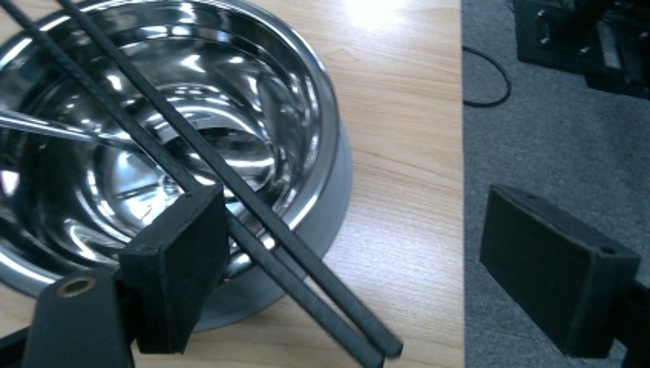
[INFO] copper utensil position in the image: Can't see any copper utensil
[INFO] pixel of the bowl: (307, 98)
[INFO] the thin metal utensil at (52, 128) depth (from camera) (cm): 13
[INFO] distance from camera to the spot at pixel (457, 77) (cm): 21
